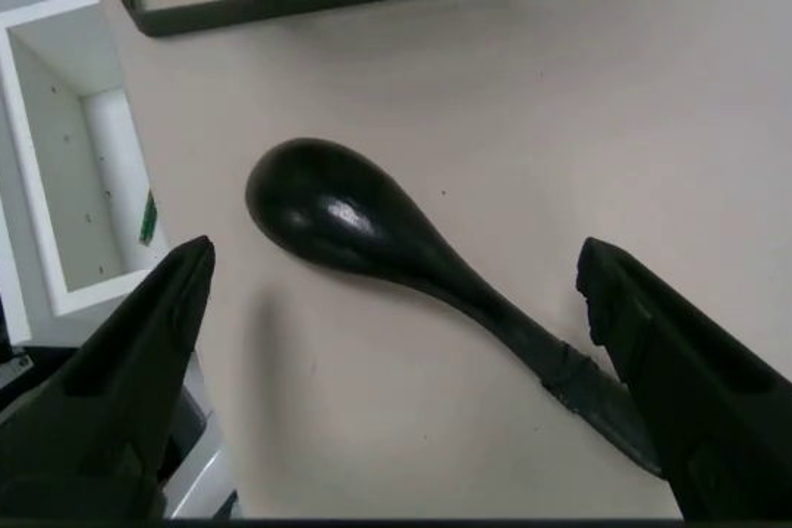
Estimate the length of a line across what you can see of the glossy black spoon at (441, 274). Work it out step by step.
Actual size ≈ 13.4 cm
Opposite edges: (258, 163), (616, 381)
Size in pixels = √((616 − 258)² + (381 − 163)²) = 419 px
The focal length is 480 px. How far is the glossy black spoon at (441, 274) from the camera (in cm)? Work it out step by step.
Depth = focal length × actual size ÷ size in pixels = 480 × 13.4 ÷ 419 = 15.4 cm
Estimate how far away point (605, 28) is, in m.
0.185
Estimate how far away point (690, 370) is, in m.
0.079
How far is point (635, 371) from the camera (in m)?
0.096
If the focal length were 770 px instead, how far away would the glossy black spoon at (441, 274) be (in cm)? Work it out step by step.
Depth = focal length × actual size ÷ size in pixels = 770 × 13.4 ÷ 419 = 24.6 cm
